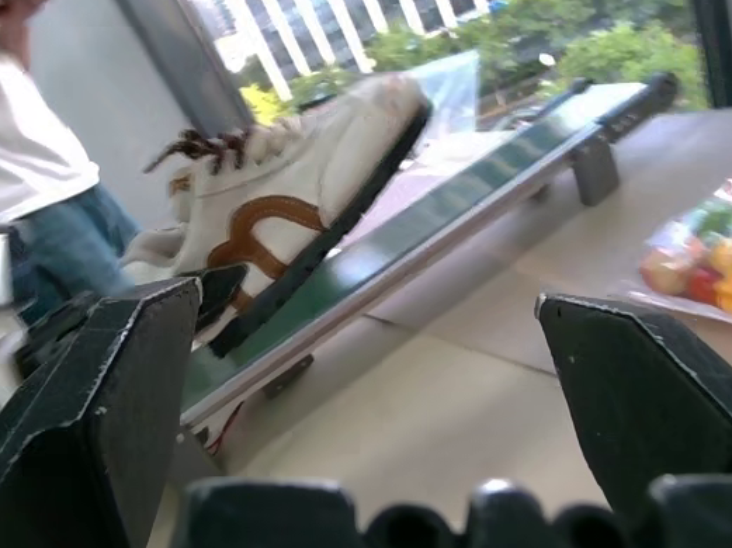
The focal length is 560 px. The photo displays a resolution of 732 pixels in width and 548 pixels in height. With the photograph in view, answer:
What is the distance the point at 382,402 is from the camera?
0.417m

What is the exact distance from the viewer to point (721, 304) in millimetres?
335

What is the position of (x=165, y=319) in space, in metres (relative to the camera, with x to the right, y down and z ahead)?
(-0.030, 0.007, 0.082)

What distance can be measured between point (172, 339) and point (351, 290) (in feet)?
1.156

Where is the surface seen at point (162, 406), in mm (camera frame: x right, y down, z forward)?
(-29, 19, 78)

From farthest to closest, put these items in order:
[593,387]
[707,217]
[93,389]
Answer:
[707,217] → [593,387] → [93,389]

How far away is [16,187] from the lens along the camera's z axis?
89.6 cm

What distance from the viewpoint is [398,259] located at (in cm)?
45.0

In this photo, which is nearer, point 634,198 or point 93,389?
point 93,389

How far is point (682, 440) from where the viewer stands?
0.070 meters

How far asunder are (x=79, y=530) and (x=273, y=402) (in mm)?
420

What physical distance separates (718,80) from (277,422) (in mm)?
818

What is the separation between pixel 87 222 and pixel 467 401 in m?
0.794

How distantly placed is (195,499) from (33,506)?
21 mm

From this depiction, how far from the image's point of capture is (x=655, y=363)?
0.243 feet

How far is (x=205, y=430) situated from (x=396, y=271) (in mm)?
189

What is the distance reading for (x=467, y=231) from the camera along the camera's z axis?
1.545 feet

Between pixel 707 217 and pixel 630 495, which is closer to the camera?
pixel 630 495

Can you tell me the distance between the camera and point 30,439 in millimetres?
55

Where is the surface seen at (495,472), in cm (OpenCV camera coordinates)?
(7.3, 11.3, 32.0)

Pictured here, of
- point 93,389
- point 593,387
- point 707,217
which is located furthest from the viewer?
point 707,217

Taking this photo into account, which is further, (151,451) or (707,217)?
(707,217)

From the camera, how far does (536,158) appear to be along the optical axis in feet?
1.661
